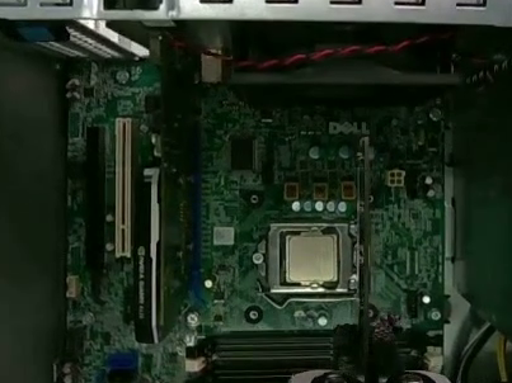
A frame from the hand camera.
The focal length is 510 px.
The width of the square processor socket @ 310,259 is 5.4 cm.
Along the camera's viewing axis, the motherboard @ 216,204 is 32.6 cm out.
